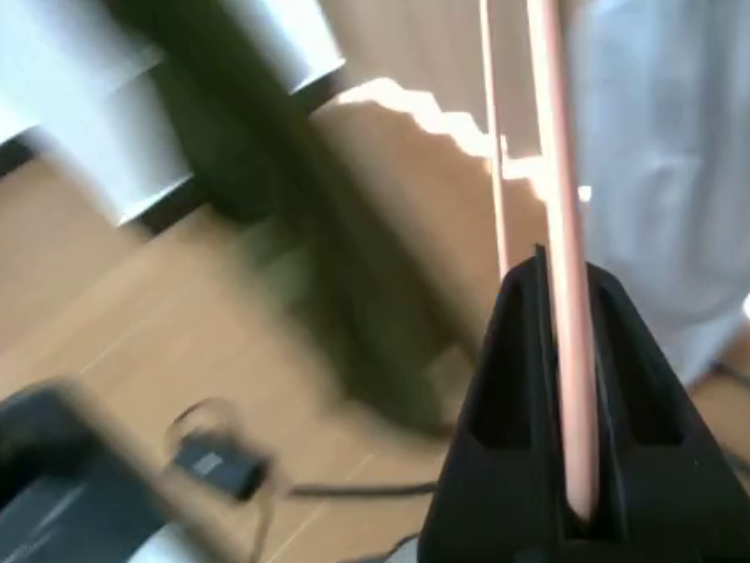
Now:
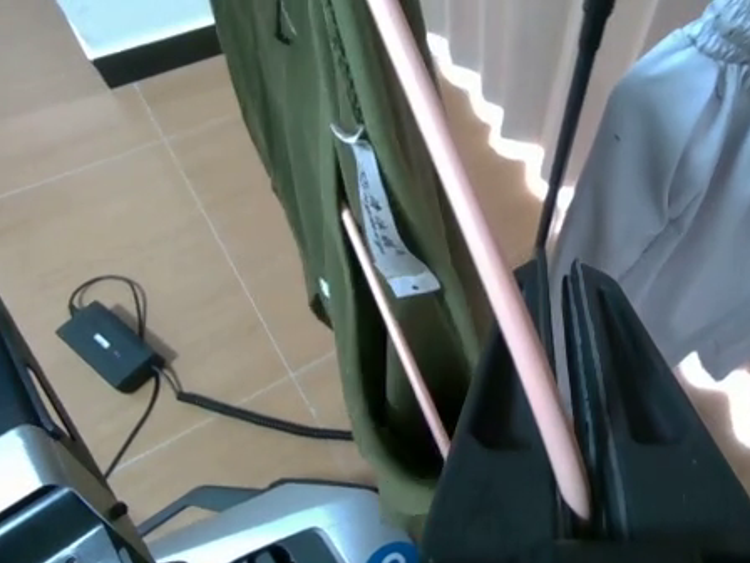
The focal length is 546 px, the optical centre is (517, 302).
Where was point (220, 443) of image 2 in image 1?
[340, 523]
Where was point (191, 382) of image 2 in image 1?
[299, 474]
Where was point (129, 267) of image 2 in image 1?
[217, 387]
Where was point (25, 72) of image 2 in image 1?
[85, 250]
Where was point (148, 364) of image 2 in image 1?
[258, 468]
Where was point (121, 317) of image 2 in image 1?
[225, 433]
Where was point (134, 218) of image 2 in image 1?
[207, 344]
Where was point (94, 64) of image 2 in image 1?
[136, 222]
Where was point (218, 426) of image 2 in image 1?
[334, 508]
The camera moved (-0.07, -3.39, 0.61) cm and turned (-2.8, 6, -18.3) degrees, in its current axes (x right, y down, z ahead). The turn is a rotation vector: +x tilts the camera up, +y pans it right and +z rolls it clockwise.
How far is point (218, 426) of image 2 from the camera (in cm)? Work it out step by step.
In image 1: (334, 508)
Lens distortion: small
Without the rotation = (334, 508) rotated by (2.8, -6, 18.3) degrees = (218, 409)
Parallax in y = 409 - 426 = -17 px
Pixels from centre = 409 - 302 = 107 px
Depth = (focal length * move down - pixels from centre * move ahead) / parallax = (546 * (-3.39) - 107 * 0.61) / (-17) = (-1850.94 - 65.27) / (-17) = -1916.21 / (-17) = 112.7 cm
